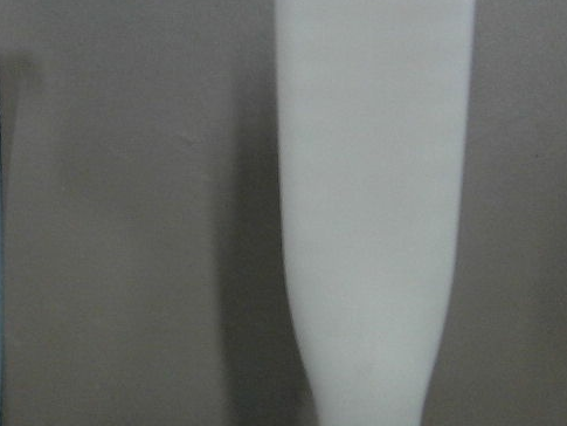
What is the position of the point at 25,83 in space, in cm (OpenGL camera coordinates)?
(-12.4, 6.2, -26.4)

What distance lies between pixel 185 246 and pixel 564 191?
7.21 inches

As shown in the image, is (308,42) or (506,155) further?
(506,155)

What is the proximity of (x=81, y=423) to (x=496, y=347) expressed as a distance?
0.213m

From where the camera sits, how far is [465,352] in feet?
0.864

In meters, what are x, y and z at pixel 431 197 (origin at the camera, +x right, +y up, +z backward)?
(0.030, 0.003, -0.109)

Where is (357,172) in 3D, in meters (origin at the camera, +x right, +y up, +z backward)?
(0.015, 0.008, -0.108)

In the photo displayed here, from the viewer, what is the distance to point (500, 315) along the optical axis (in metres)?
0.259

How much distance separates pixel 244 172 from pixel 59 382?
0.472 ft

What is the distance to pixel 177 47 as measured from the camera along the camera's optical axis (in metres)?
0.255

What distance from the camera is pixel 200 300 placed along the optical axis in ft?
0.892

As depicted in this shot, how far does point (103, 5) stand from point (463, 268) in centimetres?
21.2

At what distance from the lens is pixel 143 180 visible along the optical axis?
266 millimetres

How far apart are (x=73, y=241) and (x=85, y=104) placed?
6.7cm

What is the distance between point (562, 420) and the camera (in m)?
0.263

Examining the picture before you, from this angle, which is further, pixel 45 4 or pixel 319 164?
pixel 45 4

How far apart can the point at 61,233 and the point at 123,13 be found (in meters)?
0.111

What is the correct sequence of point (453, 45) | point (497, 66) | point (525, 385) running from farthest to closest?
1. point (525, 385)
2. point (497, 66)
3. point (453, 45)

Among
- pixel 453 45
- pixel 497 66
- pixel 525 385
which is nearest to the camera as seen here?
pixel 453 45

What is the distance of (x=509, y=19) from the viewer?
239 mm

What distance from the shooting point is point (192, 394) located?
27.9 cm

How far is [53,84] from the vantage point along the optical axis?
0.862 feet

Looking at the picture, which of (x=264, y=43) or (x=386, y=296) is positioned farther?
(x=264, y=43)
